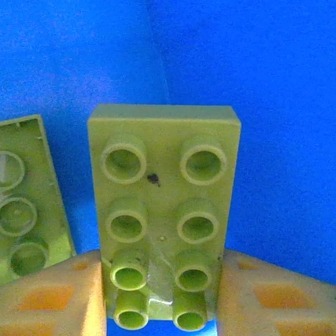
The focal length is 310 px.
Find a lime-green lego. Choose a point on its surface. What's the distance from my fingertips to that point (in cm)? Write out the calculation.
Where the fingertips would meet: pixel (160, 267), depth: about 9.3 cm
Lime-green lego: pixel (163, 198), depth: about 7.4 cm
Forward = object depth - fingertip depth = 7.4 - 9.3 = -1.9 cm
Right of the fingertips: about 0.0 cm
Down from the fingertips: about -2.4 cm
Straight-line distance = sqrt(forward^2 + right^2 + down^2) = sqrt((-1.9)^2 + 0.0^2 + (-2.4)^2) = 3.1 cm
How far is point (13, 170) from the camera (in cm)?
10.5
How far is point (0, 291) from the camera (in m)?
0.066
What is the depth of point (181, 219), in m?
0.072
